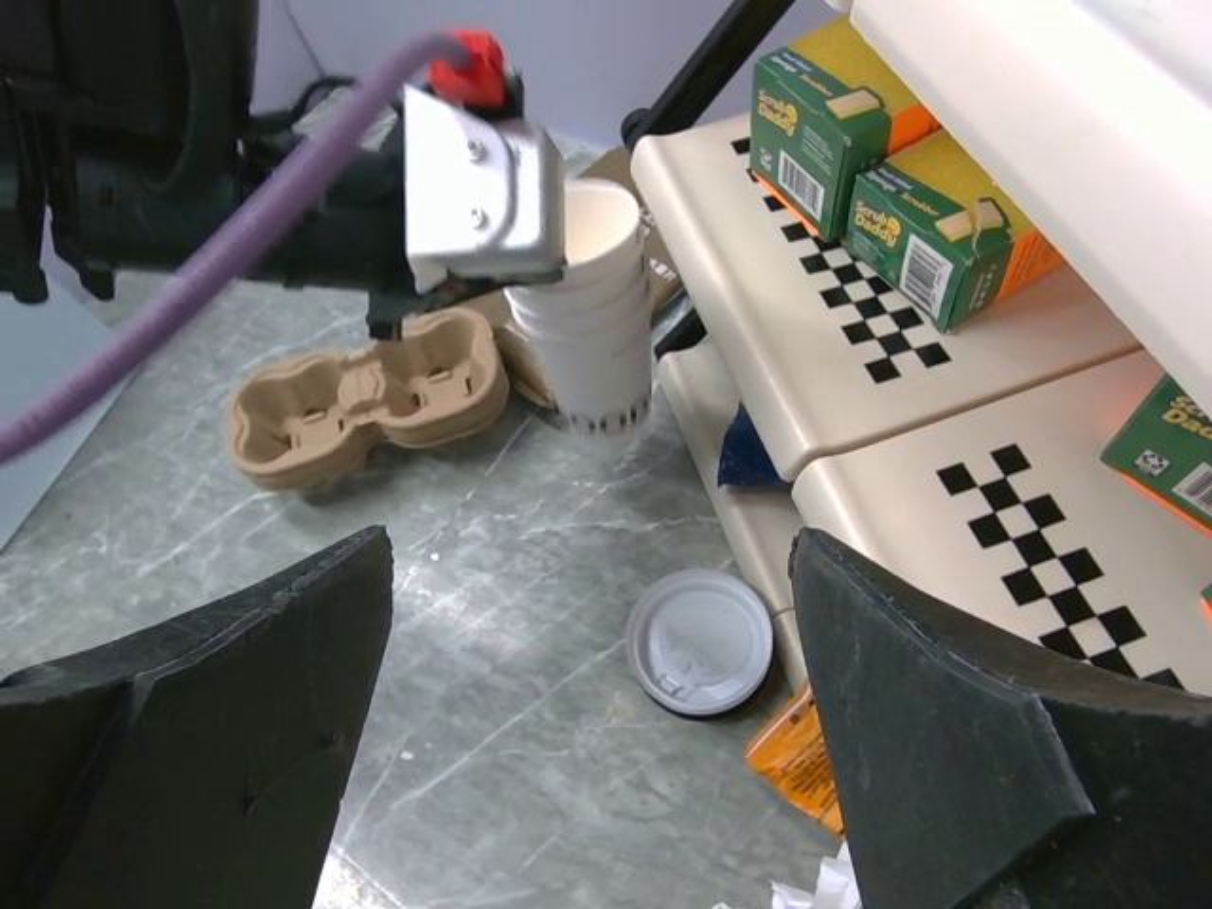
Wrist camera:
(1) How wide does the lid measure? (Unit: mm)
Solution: 91 mm.
